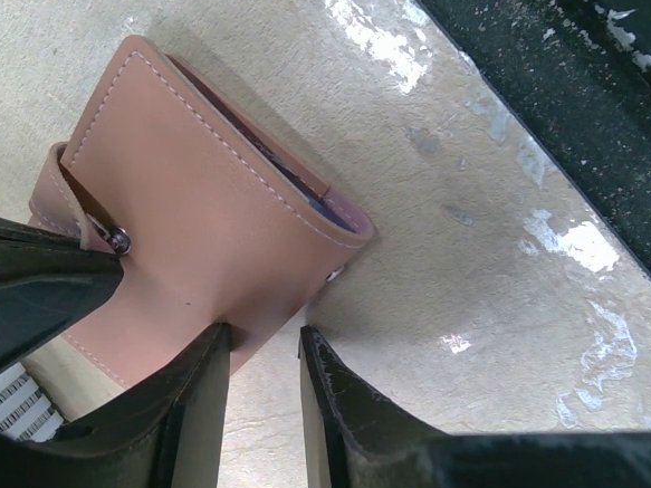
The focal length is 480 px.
pixel (179, 231) depth value: 0.127 m
Distance (pixel (478, 304), the round snap button at (118, 241)): 0.101 m
pixel (436, 321) / pixel (420, 312) distance: 0.005 m
distance camera to pixel (420, 312): 0.138 m
the round snap button at (118, 241) distance from viewpoint: 0.131 m
depth reading for pixel (89, 204): 0.130 m
pixel (197, 75) depth from viewpoint: 0.124 m
